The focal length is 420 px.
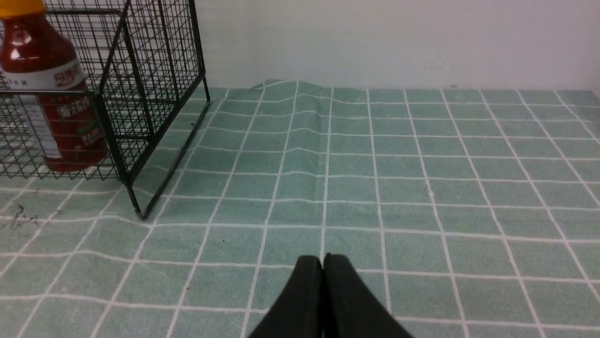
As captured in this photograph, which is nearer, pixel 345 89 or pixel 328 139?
pixel 328 139

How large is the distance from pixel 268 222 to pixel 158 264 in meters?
0.09

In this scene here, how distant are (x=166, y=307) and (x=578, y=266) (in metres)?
0.30

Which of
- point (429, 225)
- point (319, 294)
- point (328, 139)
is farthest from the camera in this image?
point (328, 139)

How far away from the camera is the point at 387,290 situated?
305 millimetres

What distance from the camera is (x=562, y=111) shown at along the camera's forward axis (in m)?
0.52

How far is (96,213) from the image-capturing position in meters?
0.38

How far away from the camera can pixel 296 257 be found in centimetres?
33.2

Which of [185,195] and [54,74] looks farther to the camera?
[185,195]

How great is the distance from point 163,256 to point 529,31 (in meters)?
0.49

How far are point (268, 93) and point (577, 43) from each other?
390 mm

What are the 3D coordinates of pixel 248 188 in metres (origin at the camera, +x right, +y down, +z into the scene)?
(-0.058, 0.011, 0.403)

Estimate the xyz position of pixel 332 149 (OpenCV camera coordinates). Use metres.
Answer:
(0.025, -0.030, 0.456)

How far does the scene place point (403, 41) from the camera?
53.6 cm

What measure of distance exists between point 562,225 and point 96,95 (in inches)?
14.80

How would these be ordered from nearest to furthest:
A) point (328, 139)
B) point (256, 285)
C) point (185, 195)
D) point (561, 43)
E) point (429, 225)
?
point (256, 285) → point (429, 225) → point (185, 195) → point (328, 139) → point (561, 43)

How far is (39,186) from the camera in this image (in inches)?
16.13

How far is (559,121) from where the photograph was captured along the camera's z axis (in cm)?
49.6

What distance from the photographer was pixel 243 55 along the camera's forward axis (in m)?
0.56

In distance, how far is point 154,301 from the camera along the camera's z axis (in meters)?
0.30

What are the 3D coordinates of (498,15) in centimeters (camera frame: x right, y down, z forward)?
(22.7, -19.3, 51.2)

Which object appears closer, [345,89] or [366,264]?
[366,264]

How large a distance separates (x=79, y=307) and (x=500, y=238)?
0.32m
